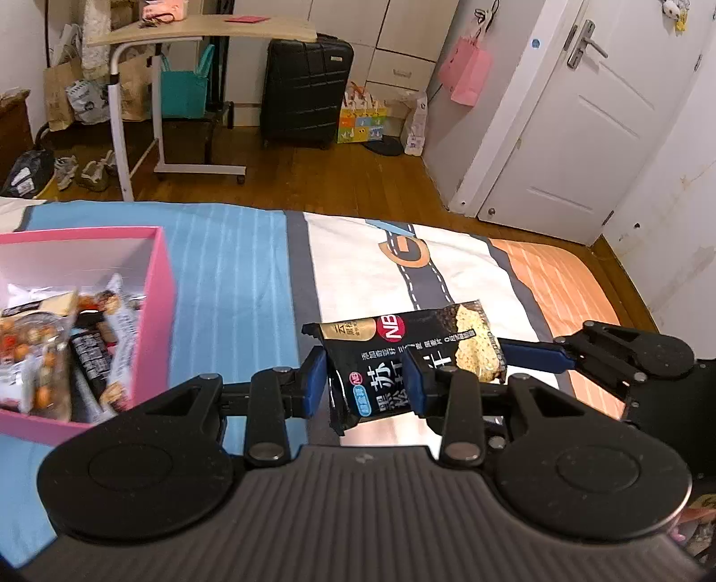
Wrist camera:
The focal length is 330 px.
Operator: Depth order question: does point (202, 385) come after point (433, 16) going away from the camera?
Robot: No
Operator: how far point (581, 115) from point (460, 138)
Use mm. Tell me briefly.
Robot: Best guess: 562mm.
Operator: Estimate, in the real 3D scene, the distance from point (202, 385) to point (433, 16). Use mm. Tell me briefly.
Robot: Looks like 1808mm.
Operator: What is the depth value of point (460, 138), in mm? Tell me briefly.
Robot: Depth: 1336mm.
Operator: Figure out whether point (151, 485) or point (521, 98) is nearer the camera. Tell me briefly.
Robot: Point (151, 485) is closer.
